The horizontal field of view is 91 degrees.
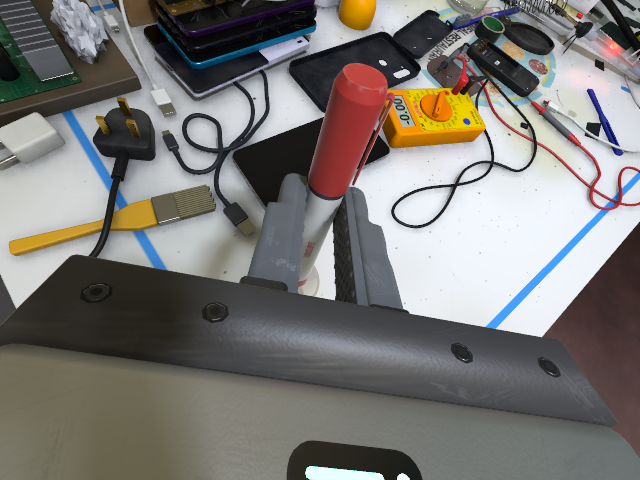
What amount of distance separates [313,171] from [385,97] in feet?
0.130

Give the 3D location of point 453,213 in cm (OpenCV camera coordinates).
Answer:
(14.3, -2.8, 33.9)

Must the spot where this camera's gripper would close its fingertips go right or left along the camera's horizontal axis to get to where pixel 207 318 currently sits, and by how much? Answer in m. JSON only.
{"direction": "left", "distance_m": 0.021}

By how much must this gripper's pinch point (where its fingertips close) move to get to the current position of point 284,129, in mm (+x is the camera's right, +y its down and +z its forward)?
(-38, -98, 184)

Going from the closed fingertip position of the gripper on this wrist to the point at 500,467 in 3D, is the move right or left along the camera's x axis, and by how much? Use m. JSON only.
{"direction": "right", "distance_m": 0.027}

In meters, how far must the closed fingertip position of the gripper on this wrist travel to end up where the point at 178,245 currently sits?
0.165

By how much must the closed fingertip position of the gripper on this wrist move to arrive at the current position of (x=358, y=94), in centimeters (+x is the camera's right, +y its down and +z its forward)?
(1.1, -2.4, -5.7)

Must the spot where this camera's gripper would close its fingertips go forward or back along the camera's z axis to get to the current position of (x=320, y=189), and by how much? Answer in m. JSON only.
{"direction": "back", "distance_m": 0.023}

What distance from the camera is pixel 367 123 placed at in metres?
0.102

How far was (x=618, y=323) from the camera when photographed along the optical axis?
1261mm

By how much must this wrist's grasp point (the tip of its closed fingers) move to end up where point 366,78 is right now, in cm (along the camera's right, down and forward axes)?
(1.4, -3.0, -5.4)

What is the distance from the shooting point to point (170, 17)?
0.316m

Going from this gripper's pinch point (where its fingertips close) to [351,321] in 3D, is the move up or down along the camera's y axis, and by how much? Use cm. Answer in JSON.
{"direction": "down", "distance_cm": 3.7}

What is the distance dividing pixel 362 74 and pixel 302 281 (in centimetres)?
12.8

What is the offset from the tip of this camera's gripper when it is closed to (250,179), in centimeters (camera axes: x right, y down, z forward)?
(-6.5, -3.6, 14.2)

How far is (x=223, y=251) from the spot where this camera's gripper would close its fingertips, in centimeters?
14.8

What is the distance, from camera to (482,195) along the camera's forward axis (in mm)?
358

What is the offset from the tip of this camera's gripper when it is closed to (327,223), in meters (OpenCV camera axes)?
(0.003, 0.012, -0.003)

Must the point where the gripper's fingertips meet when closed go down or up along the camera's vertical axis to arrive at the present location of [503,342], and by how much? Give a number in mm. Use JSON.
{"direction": "down", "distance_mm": 43}

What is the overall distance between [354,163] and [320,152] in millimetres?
13
